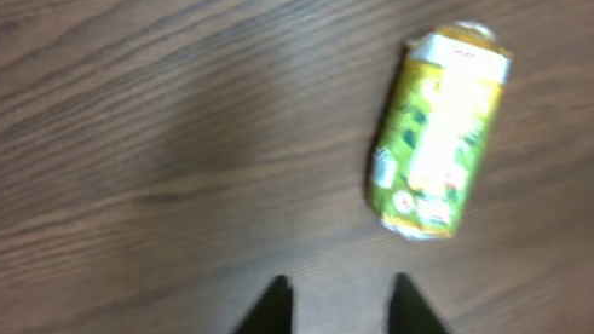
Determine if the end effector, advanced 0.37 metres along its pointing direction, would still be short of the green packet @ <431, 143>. no
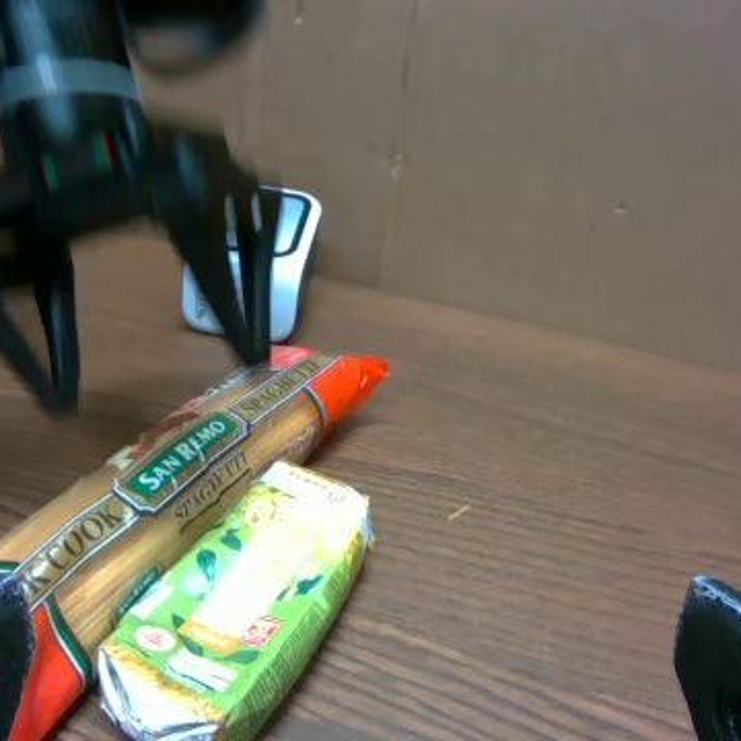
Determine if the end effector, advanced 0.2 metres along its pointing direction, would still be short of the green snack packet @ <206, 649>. no
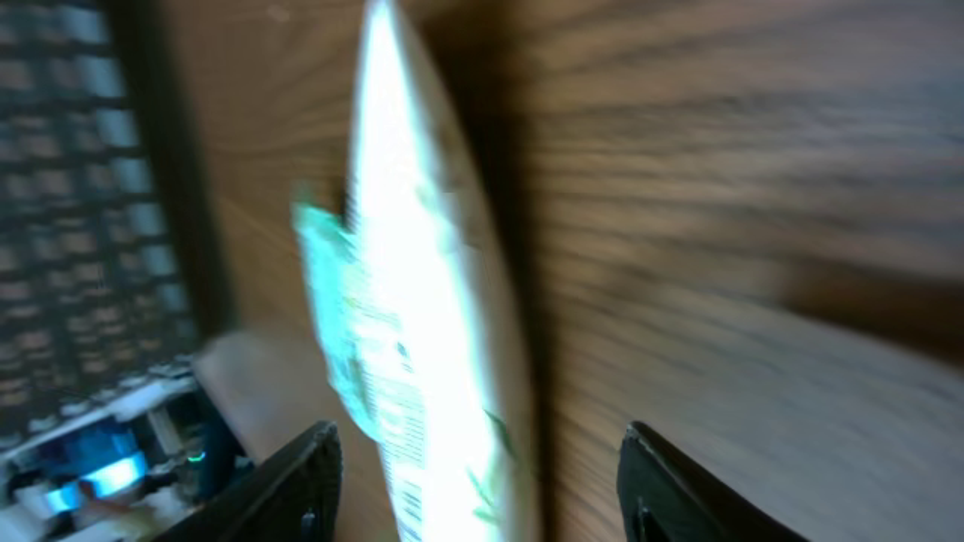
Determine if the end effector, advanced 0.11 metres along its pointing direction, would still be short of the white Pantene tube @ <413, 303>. no
